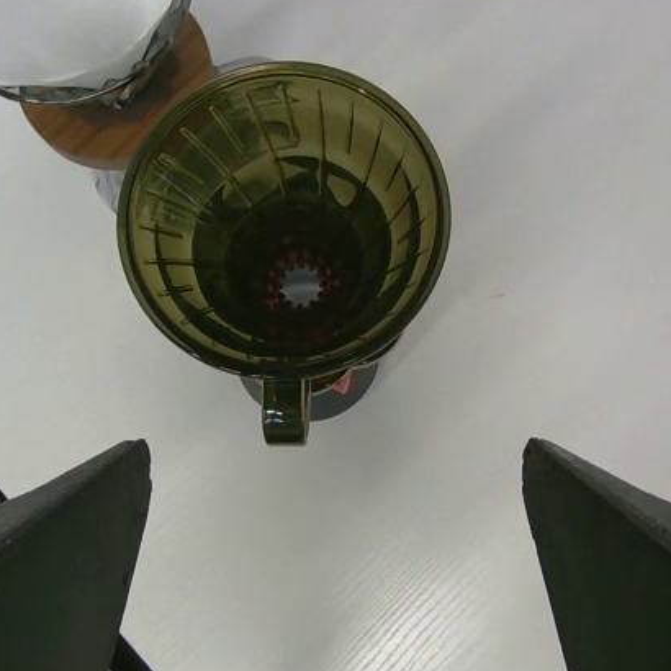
**How far should I advance the hand so its fingertips are level with the olive-green translucent ribbed dripper, in m? Digits only.**
0.140

**Is the olive-green translucent ribbed dripper sitting left or right of the fingertips?**
left

